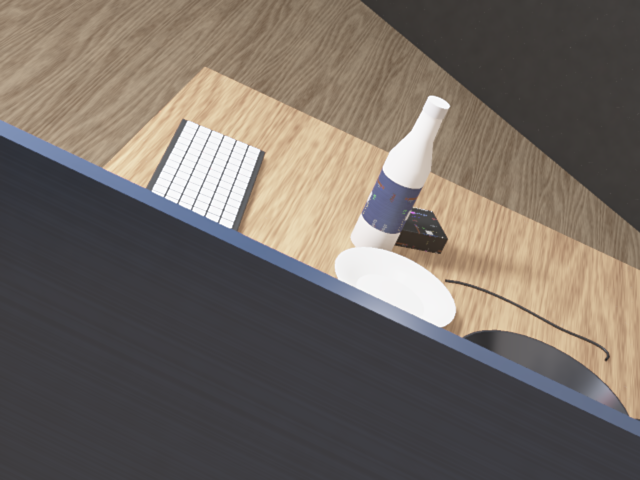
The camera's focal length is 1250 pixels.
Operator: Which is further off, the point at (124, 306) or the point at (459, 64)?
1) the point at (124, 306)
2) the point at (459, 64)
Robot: 2) the point at (459, 64)
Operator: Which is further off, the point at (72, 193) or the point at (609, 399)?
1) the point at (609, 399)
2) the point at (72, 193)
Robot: 1) the point at (609, 399)
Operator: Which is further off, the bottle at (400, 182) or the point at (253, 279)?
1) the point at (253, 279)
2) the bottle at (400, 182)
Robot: 2) the bottle at (400, 182)
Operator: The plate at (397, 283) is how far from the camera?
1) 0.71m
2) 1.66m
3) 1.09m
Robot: 2) 1.66m
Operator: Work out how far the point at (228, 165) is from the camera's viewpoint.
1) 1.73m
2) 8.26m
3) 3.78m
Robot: 1) 1.73m
